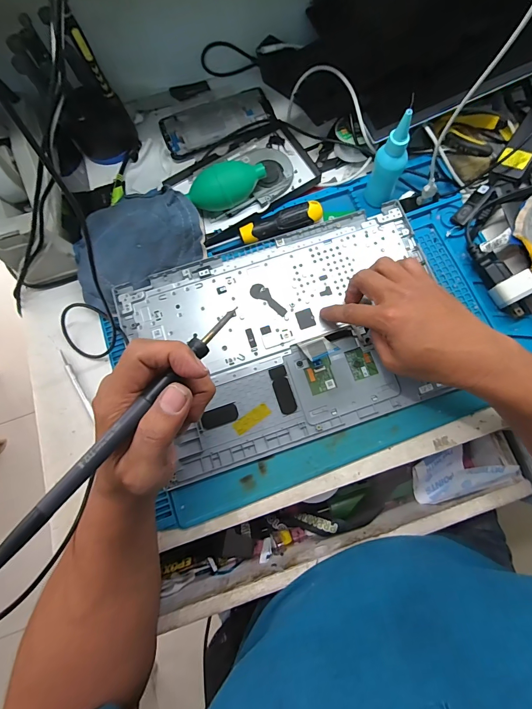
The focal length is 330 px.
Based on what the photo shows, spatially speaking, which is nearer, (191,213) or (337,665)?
(337,665)

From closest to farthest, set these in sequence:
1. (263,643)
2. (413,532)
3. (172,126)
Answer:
(263,643) → (413,532) → (172,126)

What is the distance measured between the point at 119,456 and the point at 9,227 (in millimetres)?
327

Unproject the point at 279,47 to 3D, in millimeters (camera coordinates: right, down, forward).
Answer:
(19, -402, 413)

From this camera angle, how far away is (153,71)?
452mm

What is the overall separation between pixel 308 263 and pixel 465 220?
202mm

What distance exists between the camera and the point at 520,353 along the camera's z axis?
0.278 m

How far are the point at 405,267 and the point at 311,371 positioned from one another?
147 millimetres

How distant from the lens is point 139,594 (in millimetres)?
314

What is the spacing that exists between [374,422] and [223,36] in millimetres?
545

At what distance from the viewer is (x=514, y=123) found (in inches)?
15.57

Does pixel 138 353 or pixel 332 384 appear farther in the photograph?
pixel 332 384

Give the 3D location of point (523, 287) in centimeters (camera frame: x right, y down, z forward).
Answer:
(28.0, -7.4, 34.3)

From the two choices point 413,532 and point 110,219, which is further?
point 110,219

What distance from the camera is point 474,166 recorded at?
1.305 feet

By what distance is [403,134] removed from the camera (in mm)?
319

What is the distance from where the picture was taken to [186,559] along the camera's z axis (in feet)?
1.460

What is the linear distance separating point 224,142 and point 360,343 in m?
0.323

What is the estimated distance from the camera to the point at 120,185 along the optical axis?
0.445m

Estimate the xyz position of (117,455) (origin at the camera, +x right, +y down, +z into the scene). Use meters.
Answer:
(-0.097, 0.065, 0.231)

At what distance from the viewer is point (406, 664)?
0.227m

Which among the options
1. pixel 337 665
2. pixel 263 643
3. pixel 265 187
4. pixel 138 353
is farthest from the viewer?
pixel 265 187

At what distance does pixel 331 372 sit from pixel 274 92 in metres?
0.415
